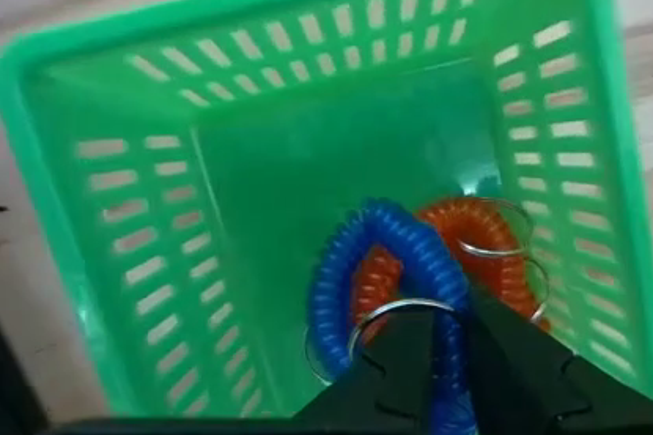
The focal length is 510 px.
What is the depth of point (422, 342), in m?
0.079
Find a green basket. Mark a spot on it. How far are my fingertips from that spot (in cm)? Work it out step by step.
Where the fingertips would meet: pixel (451, 310), depth ≈ 11.0 cm
Green basket: pixel (402, 73), depth ≈ 14.7 cm
Ahead = object depth − fingertip depth = 14.7 − 11.0 = 3.7 cm
Right of the fingertips ≈ -1.1 cm
Down from the fingertips ≈ -6.2 cm
Total distance = √(ahead² + right² + down²) = √(3.7² + (-1.1)² + (-6.2)²) = 7.3 cm
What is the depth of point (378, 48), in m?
0.129
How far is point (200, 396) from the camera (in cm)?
12.6
